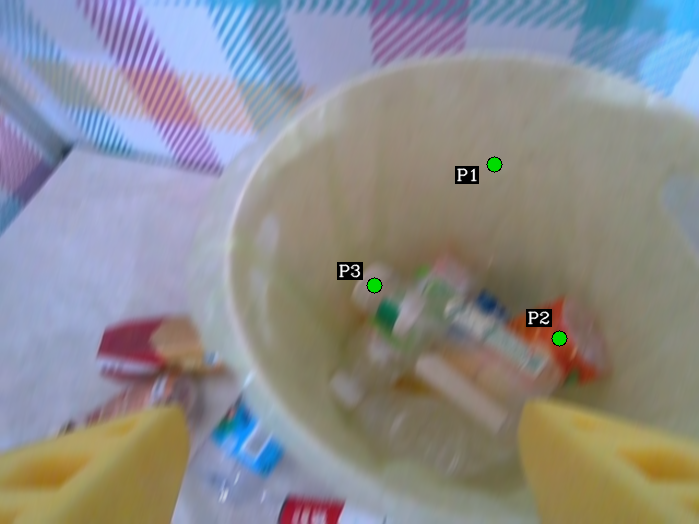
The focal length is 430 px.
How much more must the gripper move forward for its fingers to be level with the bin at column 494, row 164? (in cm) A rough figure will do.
About 25 cm along the axis.
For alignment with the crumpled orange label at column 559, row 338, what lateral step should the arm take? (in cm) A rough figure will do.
My estimate is 15 cm right.
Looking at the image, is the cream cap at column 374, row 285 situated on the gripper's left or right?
Right, that's it.
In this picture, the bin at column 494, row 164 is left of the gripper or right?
Right!
